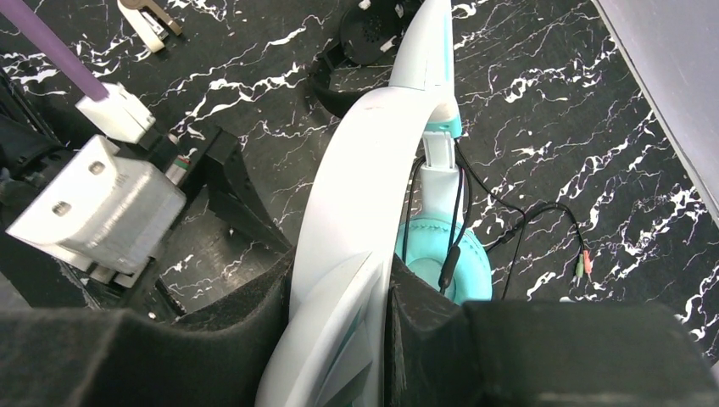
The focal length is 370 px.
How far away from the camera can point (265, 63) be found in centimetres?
45.2

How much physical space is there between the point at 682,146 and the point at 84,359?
0.75 meters

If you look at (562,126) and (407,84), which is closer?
(407,84)

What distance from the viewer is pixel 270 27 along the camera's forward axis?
17.82 inches

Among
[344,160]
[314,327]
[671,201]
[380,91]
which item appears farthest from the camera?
[671,201]

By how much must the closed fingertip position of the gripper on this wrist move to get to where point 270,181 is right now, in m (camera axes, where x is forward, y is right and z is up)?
(0.305, -0.102, 0.049)

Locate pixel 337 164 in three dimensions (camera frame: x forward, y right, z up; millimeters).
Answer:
(112, -7, 13)

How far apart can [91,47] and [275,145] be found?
0.23m

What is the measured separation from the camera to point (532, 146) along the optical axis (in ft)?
1.69

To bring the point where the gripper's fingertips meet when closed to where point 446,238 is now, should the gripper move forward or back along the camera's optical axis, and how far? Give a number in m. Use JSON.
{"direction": "forward", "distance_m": 0.080}

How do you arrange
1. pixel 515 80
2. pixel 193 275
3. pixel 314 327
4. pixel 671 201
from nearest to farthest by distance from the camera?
1. pixel 314 327
2. pixel 193 275
3. pixel 515 80
4. pixel 671 201

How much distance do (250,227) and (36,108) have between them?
33.1 cm

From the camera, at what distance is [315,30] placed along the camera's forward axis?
0.46 meters

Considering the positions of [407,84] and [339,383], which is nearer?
[339,383]

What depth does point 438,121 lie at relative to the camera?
18.7cm

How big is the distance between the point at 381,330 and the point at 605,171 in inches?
22.50

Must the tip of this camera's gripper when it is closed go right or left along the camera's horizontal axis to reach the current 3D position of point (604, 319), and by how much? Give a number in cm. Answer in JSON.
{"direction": "right", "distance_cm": 3.0}

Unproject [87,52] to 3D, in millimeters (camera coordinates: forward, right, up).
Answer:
(417, -313, 177)

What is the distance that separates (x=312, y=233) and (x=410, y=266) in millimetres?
137

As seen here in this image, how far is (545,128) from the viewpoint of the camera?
52.0 centimetres

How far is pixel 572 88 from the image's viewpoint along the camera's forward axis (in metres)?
0.53

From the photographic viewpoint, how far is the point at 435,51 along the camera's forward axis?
0.14 metres

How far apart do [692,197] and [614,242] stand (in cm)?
15.7

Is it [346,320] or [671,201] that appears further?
[671,201]

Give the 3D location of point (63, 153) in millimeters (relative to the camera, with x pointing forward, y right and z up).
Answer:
(215, -176, 32)

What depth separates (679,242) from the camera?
56.2cm

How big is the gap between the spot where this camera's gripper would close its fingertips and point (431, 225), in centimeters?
10.0
